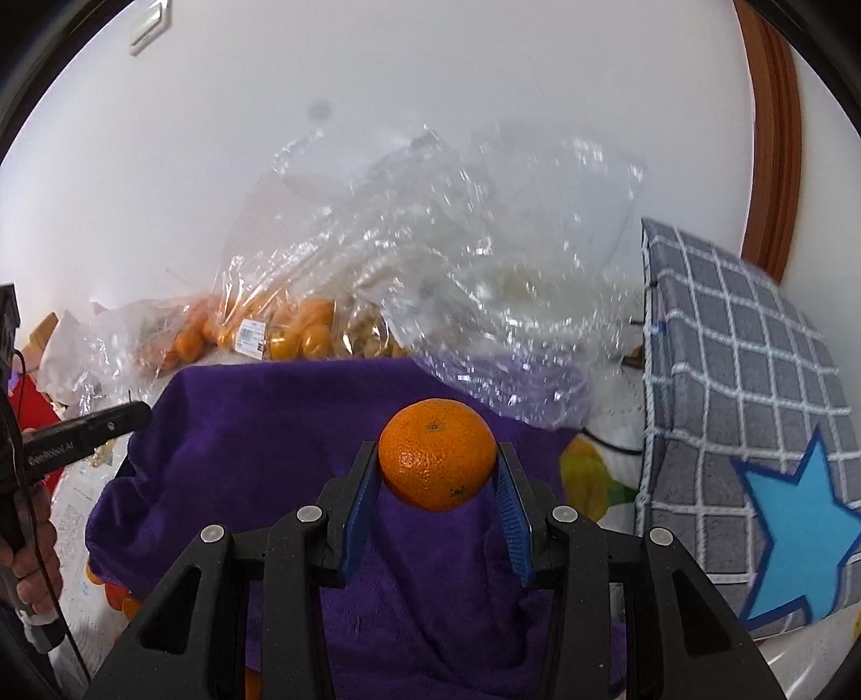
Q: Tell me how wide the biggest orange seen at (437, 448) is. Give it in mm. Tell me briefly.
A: Somewhere near 40 mm.
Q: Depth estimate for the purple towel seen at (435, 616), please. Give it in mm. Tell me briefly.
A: Its depth is about 130 mm.
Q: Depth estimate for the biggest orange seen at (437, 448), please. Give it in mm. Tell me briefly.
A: 104 mm or so.
